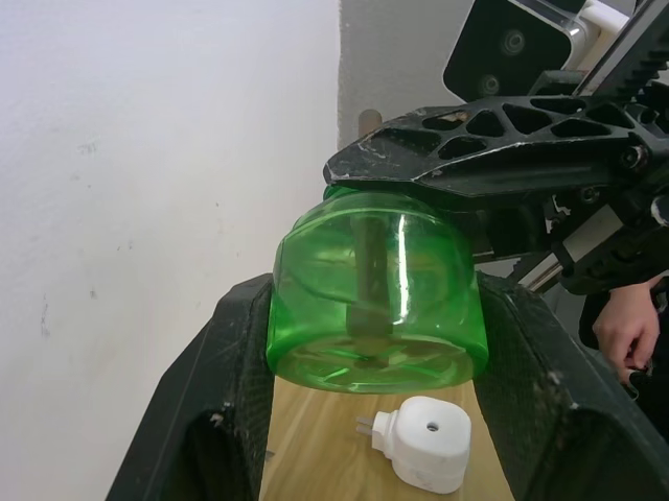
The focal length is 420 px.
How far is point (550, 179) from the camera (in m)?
0.085
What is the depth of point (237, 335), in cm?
6.9
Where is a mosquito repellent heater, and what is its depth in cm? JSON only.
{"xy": [428, 445], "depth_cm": 29.2}
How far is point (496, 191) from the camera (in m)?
0.081
